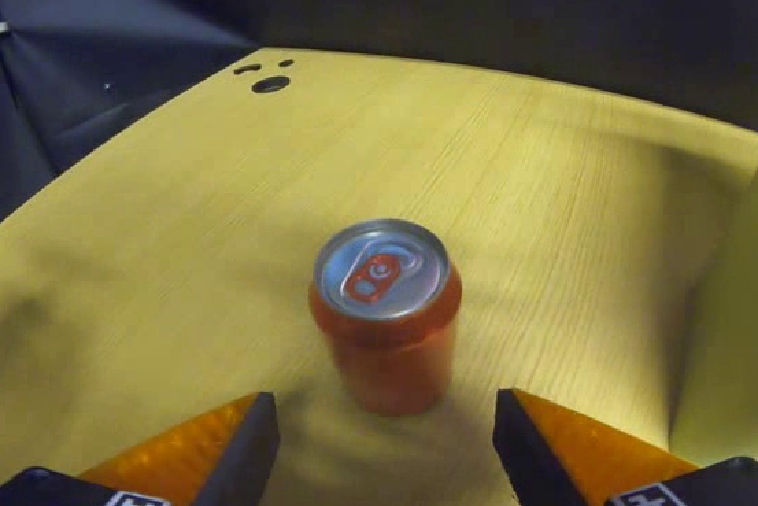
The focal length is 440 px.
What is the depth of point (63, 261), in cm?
35.9
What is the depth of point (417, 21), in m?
0.532
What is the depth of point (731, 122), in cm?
41.5
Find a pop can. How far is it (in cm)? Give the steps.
Pixel: (387, 288)
Edges: (314, 317), (455, 317)
Size in pixels = 455 - 314 = 141 px
Actual size ≈ 5.3 cm
Depth = focal length × actual size / size in pixels = 440 × 5.3 / 141 = 16.5 cm
